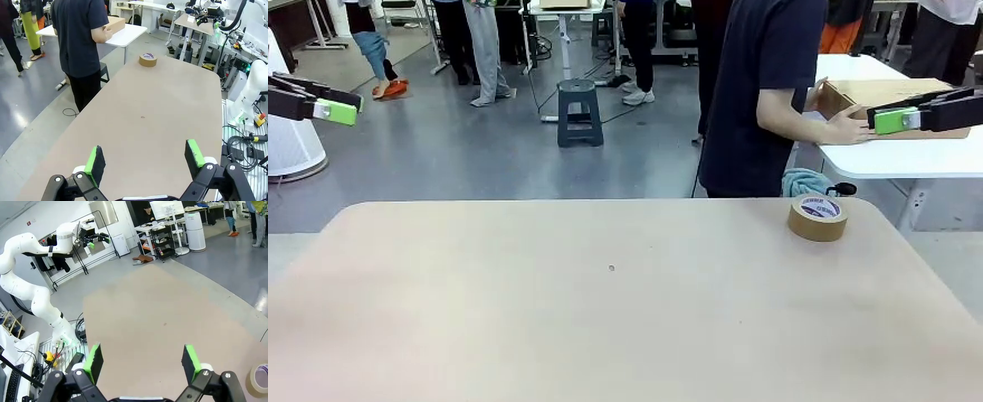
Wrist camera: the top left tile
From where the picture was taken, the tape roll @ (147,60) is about 85.9 centimeters away.
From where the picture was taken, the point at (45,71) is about 228.1 centimeters away.
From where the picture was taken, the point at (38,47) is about 248.9 centimeters away.
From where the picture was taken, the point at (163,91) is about 74.3 centimeters away.
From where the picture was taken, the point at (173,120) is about 61.4 centimeters away.
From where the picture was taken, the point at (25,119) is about 155.2 centimeters away.
